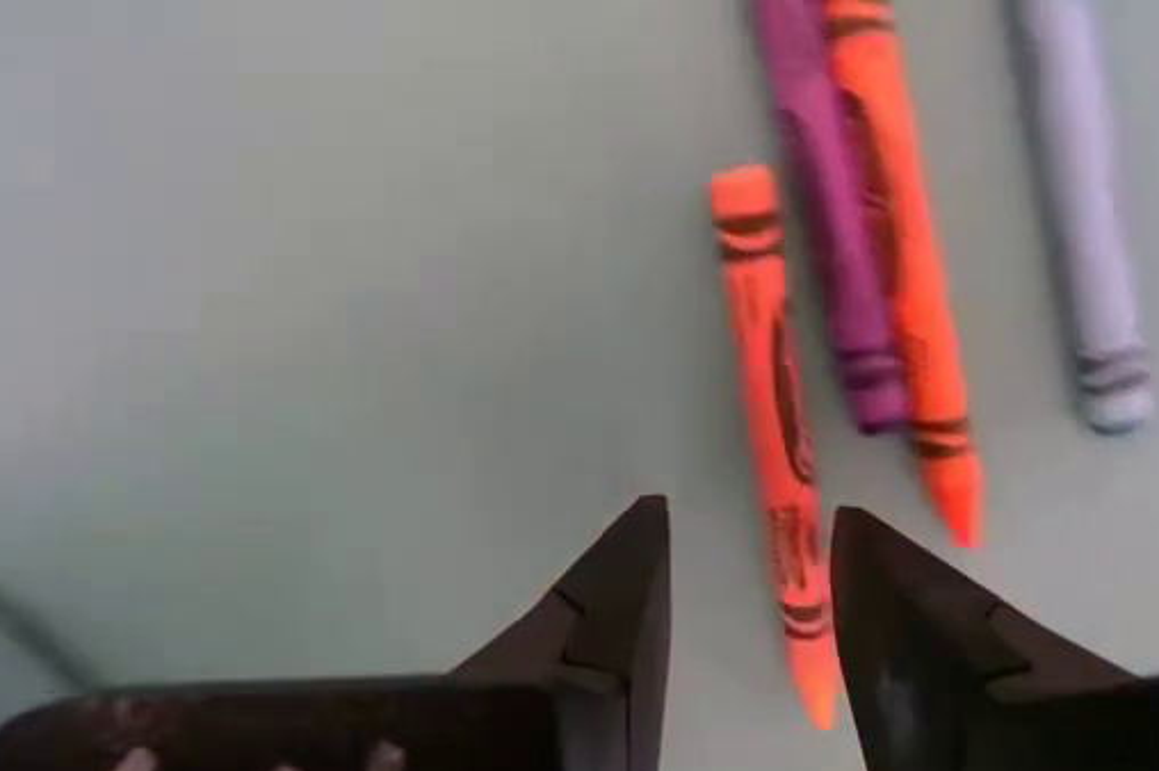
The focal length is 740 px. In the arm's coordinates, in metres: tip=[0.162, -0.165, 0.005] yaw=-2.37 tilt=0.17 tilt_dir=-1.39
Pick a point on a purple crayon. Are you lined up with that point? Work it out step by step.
Purple crayon: pixel (824, 204)
Where the gripper would land: (755, 538)
Offset right in the picture ≈ 0.005 m
Offset up in the picture ≈ 0.047 m
Picture right, in the arm's axes = (cos(yaw), sin(yaw)) = (cos(-2.37), sin(-2.37)) = (-0.717, -0.697)
Picture up, in the arm's axes = (-sin(yaw), cos(yaw)) = (0.697, -0.717)
Move = offset right · picture right + offset up · picture up = 0.005 · (-0.717, -0.697) + 0.047 · (0.697, -0.717) = (0.029, -0.037) m
Target = tip + move = (0.162, -0.165) + (0.029, -0.037) = (0.191, -0.202) m
Length of the move = √(0.029² + (-0.037)²) = 0.047 m
Lined up (within 0.02 m)? 0.047 ≥ 0.02, so no
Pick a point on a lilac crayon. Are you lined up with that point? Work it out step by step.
Lilac crayon: pixel (1080, 204)
Where the gripper would land: (755, 538)
Offset right in the picture ≈ 0.039 m
Offset up in the picture ≈ 0.047 m
Picture right, in the arm's axes = (cos(yaw), sin(yaw)) = (cos(-2.37), sin(-2.37)) = (-0.717, -0.697)
Picture up, in the arm's axes = (-sin(yaw), cos(yaw)) = (0.697, -0.717)
Move = offset right · picture right + offset up · picture up = 0.039 · (-0.717, -0.697) + 0.047 · (0.697, -0.717) = (0.005, -0.061) m
Target = tip + move = (0.162, -0.165) + (0.005, -0.061) = (0.167, -0.226) m
Length of the move = √(0.005² + (-0.061)²) = 0.061 m
Lined up (within 0.02 m)? 0.061 ≥ 0.02, so no
